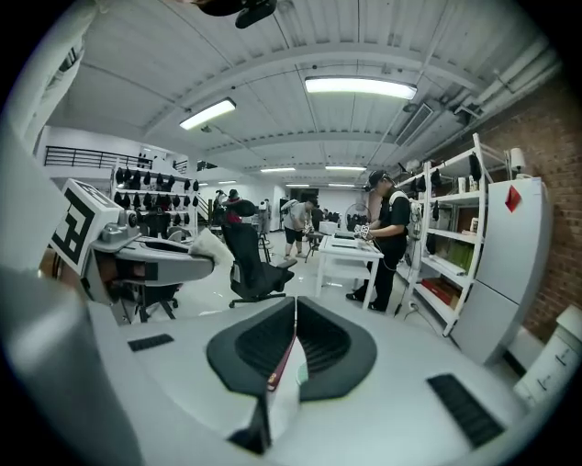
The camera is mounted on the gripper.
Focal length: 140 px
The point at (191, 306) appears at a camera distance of 1.41 meters.
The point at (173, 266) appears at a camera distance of 0.11 meters.
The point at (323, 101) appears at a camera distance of 1.63 meters.
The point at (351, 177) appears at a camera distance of 4.17 meters.
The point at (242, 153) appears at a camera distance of 3.76 meters.
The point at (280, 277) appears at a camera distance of 1.29 meters.
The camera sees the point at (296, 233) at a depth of 3.05 meters.
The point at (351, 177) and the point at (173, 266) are 4.94 meters apart.
